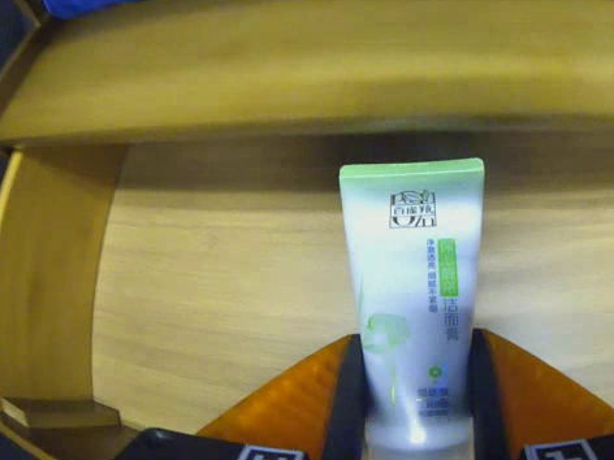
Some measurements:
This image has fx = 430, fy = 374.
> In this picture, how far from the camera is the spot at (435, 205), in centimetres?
about 11.0 centimetres
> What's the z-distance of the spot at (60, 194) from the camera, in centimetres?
about 28.2 centimetres
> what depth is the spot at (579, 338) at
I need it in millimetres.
about 205 millimetres
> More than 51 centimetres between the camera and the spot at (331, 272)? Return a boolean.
false
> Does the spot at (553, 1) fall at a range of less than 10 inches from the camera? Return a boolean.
true
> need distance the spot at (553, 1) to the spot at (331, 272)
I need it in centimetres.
about 22.1 centimetres
